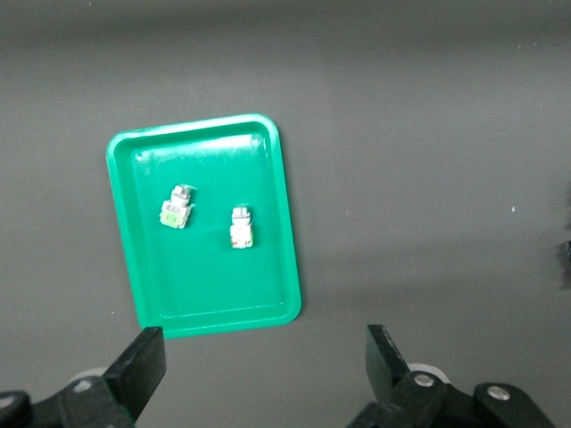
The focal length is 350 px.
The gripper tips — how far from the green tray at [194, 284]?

44.3 cm

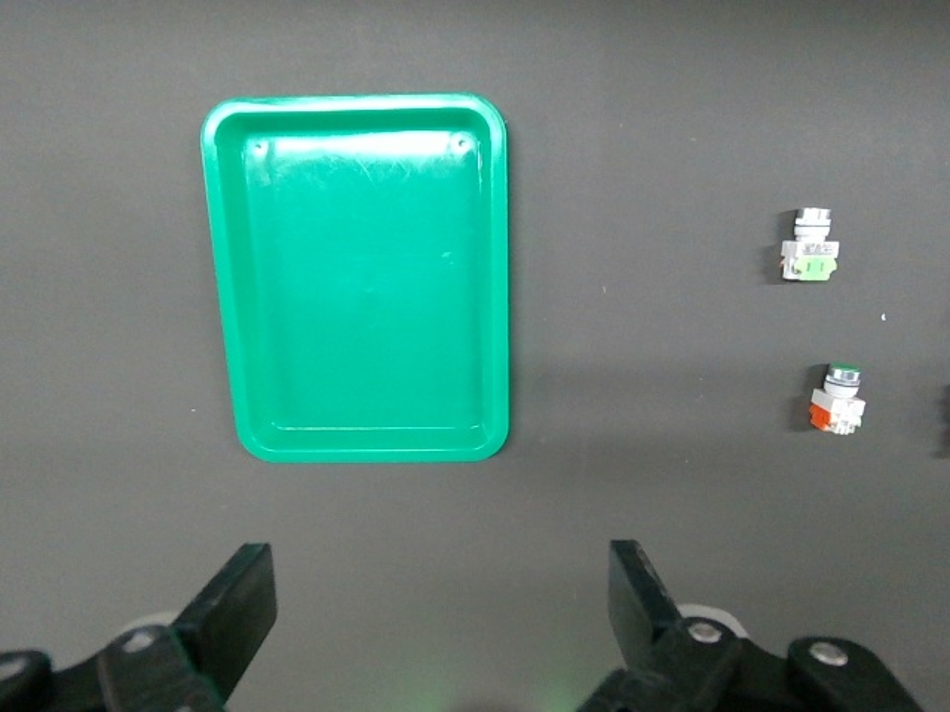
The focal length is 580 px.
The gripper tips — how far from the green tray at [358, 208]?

43.5 cm

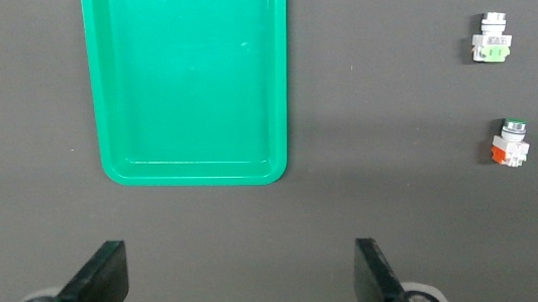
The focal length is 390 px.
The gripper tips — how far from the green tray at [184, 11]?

43.5 cm

